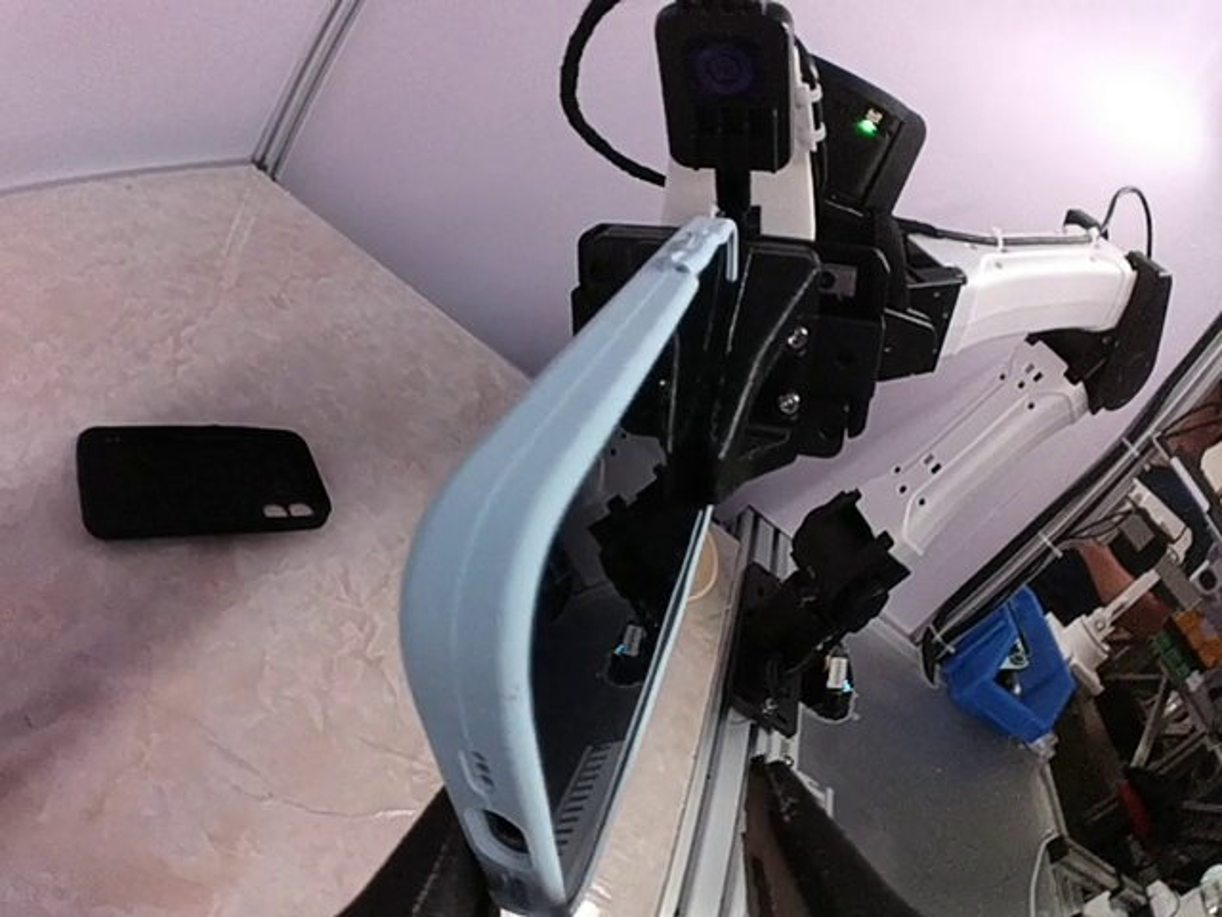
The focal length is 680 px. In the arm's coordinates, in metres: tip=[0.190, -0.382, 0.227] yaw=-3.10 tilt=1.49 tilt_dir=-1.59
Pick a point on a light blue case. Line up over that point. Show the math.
Light blue case: at (485, 533)
Where the gripper would land: (611, 800)
Error right in the picture ≈ -0.043 m
Error up in the picture ≈ -0.011 m (measured parallel to the ground, though from here the point appears above the landing spot)
Picture right, in the arm's axes = (cos(yaw), sin(yaw)) = (cos(-3.10), sin(-3.10)) = (-0.999, -0.042)
Picture up, in the arm's axes = (-sin(yaw), cos(yaw)) = (0.042, -0.999)
Move = error right * picture right + error up * picture up = -0.043 * (-0.999, -0.042) + (-0.011) * (0.042, -0.999) = (0.042, 0.013) m
Target = tip + move = (0.190, -0.382) + (0.042, 0.013) = (0.232, -0.369) m
Length of the move = sqrt(0.042^2 + 0.013^2) = 0.044 m
Lined up before moving (within 0.02 m)? 0.044 >= 0.02, so no
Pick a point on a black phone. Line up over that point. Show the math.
Black phone: at (155, 482)
Where the gripper would land: (611, 800)
Error right in the picture ≈ -0.162 m
Error up in the picture ≈ 0.208 m
Picture right, in the arm's axes = (cos(yaw), sin(yaw)) = (cos(-3.10), sin(-3.10)) = (-0.999, -0.042)
Picture up, in the arm's axes = (-sin(yaw), cos(yaw)) = (0.042, -0.999)
Move = error right * picture right + error up * picture up = -0.162 * (-0.999, -0.042) + 0.208 * (0.042, -0.999) = (0.171, -0.201) m
Target = tip + move = (0.190, -0.382) + (0.171, -0.201) = (0.361, -0.583) m
Length of the move = sqrt(0.171^2 + (-0.201)^2) = 0.264 m
Lined up before moving (within 0.02 m)? 0.264 >= 0.02, so no
